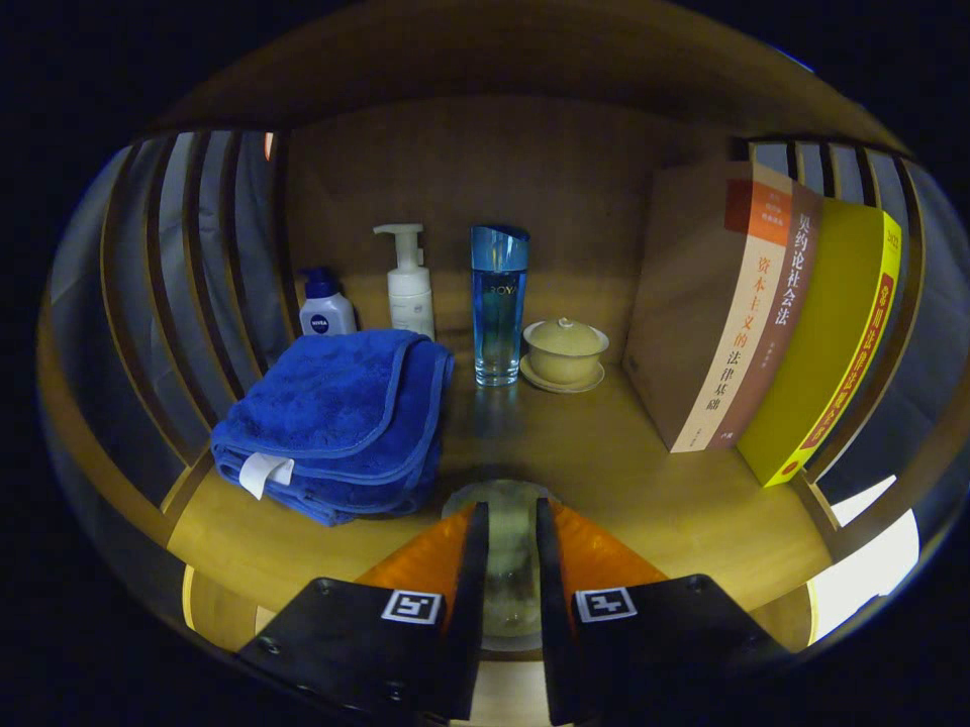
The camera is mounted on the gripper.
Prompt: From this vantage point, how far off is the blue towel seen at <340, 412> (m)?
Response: Around 0.200 meters.

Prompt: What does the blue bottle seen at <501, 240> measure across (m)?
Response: My estimate is 0.047 meters.

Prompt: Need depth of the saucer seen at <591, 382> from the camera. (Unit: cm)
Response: 34.1 centimeters.

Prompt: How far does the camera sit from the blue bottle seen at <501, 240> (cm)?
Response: Depth: 26.7 centimeters.

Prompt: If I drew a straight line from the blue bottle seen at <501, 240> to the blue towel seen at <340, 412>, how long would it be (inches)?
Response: It comes to 8.1 inches.

